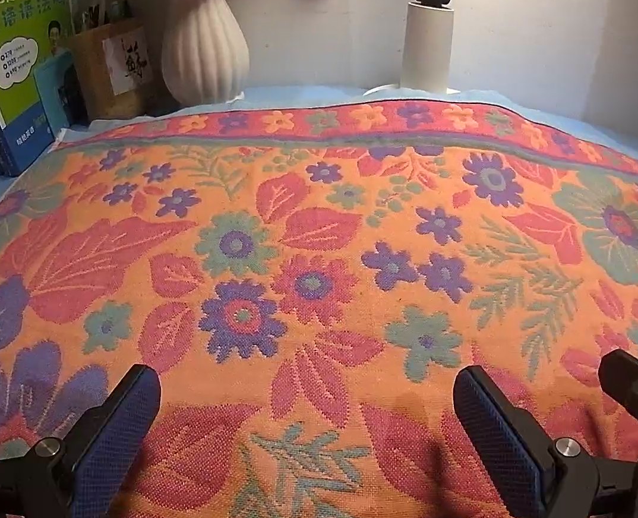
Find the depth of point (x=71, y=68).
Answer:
Judging by eye, point (x=71, y=68) is 35.4 centimetres from the camera.
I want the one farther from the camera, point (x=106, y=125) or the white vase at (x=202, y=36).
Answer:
Of point (x=106, y=125) and the white vase at (x=202, y=36), the one farther from the camera is point (x=106, y=125).
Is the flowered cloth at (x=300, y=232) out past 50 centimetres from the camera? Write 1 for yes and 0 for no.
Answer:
0
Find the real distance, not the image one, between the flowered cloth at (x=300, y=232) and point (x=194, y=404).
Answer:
The flowered cloth at (x=300, y=232) and point (x=194, y=404) are 11.0 centimetres apart.
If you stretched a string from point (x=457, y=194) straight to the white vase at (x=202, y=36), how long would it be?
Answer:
As the crow flies, point (x=457, y=194) to the white vase at (x=202, y=36) is 27.3 centimetres.
